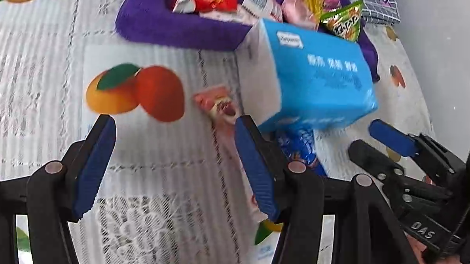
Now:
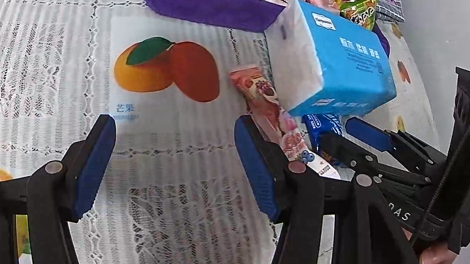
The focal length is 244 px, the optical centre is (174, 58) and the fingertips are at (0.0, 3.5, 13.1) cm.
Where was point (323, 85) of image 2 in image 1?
[283, 105]
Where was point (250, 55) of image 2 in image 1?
[218, 75]
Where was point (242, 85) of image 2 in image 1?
[205, 106]
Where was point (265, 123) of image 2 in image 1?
[229, 142]
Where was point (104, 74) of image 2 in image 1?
[77, 99]
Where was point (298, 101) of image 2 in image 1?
[261, 120]
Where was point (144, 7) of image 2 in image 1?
[116, 34]
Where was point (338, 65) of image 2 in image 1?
[303, 83]
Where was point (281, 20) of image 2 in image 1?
[248, 40]
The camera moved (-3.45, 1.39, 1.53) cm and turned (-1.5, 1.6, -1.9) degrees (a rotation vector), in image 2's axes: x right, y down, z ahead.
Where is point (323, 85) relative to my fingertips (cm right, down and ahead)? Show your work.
Same point in image 1: (283, 105)
Lens distortion: too large to triangulate
Estimated depth ≈ 15.1 cm
Right of the camera ≈ 10.7 cm
Down from the camera ≈ 2.0 cm
Offset = (right, down, depth) − fingertips = (10.7, 2.0, 15.1) − (0.0, 3.5, 13.1) = (10.7, -1.5, 2.0) cm
Between the fingers? no
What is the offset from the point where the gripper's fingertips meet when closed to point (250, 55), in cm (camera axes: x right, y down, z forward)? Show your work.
Same point in image 1: (218, 75)
Lens distortion: small
Without the rotation = (218, 75) rotated by (1.5, -1.6, 1.9) degrees = (210, 70)
Disparity in x = 210 − 250 = -40 px
Pixels from centre = 210 − 174 = 36 px
Depth = (focal length × move right − pixels from centre × move ahead) ÷ disparity = (244 × (-3.45) − 36 × 1.53) ÷ (-40) = (-841.8 − 55.08) ÷ (-40) = -896.88 ÷ (-40) = 22.4 cm
Right of the camera ≈ 7.2 cm
Down from the camera ≈ -0.2 cm
Offset = (right, down, depth) − fingertips = (7.2, -0.2, 22.4) − (0.0, 3.5, 13.1) = (7.2, -3.7, 9.3) cm
Between the fingers? no
